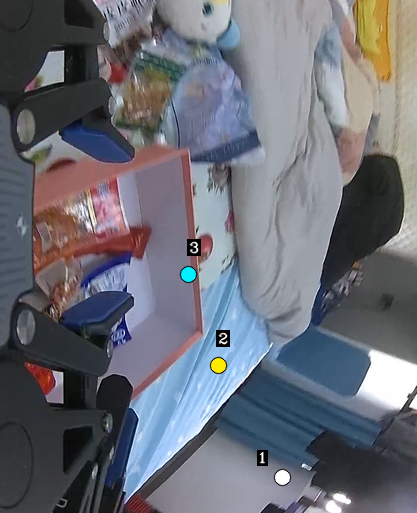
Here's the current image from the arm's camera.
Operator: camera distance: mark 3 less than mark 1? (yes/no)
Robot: yes
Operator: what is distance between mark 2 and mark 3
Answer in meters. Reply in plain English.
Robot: About 0.507 metres apart.
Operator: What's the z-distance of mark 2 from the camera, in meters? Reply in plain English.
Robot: 0.964 metres or so.
